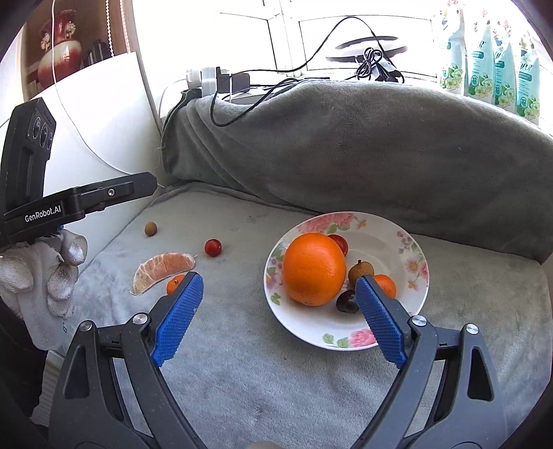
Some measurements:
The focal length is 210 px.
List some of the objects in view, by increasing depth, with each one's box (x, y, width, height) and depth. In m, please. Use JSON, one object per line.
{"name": "large orange fruit", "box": [282, 233, 64, 73], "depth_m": 0.180}
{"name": "dark purple grape", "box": [336, 290, 23, 24], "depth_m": 0.186}
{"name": "floral white plate", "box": [264, 212, 165, 139], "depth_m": 0.225}
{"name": "black coiled cable", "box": [355, 47, 28, 32], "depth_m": 0.238}
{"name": "red cherry tomato", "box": [328, 234, 20, 22], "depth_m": 0.240}
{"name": "peeled citrus segment", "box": [132, 253, 63, 42], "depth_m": 0.277}
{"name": "red cherry tomato", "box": [204, 239, 18, 18], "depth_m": 0.290}
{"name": "black power adapter", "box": [216, 67, 35, 27], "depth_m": 0.336}
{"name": "brown longan", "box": [144, 222, 14, 15], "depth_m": 0.359}

